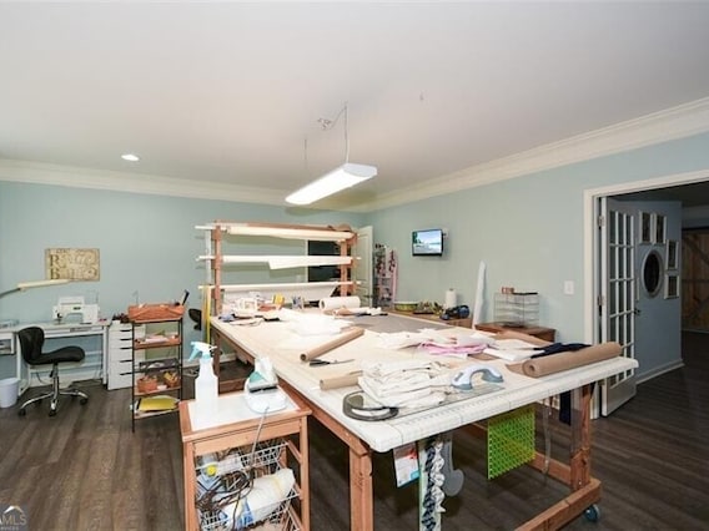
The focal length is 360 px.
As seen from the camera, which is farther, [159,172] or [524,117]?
[159,172]

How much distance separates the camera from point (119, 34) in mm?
1722

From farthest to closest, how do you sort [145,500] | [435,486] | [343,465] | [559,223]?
[559,223]
[343,465]
[145,500]
[435,486]

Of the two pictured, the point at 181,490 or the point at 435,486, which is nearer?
the point at 435,486

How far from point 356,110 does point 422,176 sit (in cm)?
216

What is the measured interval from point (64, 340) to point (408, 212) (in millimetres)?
4569

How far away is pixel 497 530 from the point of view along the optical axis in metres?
1.85

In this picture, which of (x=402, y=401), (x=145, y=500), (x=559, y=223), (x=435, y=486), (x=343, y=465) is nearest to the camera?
(x=402, y=401)

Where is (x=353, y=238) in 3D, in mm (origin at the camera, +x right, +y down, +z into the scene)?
(-8, -285, 3875)

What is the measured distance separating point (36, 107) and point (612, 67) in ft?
12.2

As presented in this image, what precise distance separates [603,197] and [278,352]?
3.03 m

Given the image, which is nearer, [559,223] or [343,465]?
[343,465]

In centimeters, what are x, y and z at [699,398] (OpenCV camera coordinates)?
(339, 131, 362)

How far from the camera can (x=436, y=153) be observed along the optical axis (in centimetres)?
366

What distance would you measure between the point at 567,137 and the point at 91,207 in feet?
16.7

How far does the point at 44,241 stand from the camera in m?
4.02

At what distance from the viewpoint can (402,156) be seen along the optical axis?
12.2 ft

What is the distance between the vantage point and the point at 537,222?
3.59 meters

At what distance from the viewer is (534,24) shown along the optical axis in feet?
5.54

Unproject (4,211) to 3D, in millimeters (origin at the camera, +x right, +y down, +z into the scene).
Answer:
(-3764, -582, 3846)

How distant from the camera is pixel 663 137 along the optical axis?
2.74m

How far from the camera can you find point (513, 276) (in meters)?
3.81

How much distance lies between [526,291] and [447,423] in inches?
116
